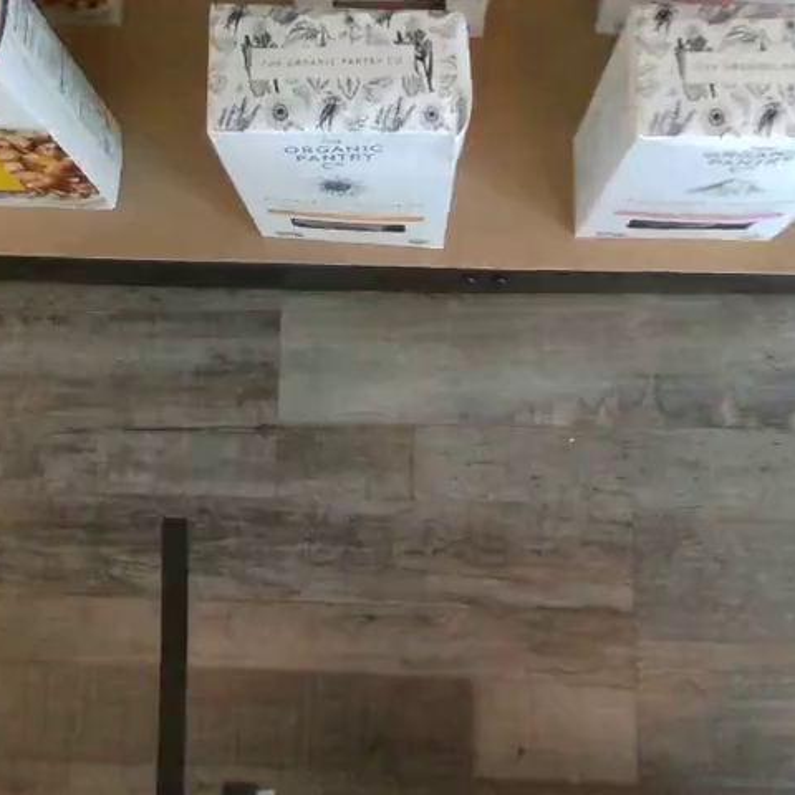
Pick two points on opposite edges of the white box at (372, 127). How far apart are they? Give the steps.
Real size ≈ 12.1 cm
Edges: (208, 121), (465, 131)
Size in the image = sqrt((465 - 208)^2 + (131 - 121)^2) = 257 px
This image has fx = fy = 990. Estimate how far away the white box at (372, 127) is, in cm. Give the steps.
Depth = focal length * real size / size in the image = 990 * 12.1 / 257 = 46.6 cm
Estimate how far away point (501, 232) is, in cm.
64.5
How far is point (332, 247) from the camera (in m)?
0.649
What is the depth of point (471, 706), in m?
0.680
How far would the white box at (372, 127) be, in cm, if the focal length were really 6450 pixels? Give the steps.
Depth = focal length * real size / size in the image = 6450 * 12.1 / 257 = 303.7 cm
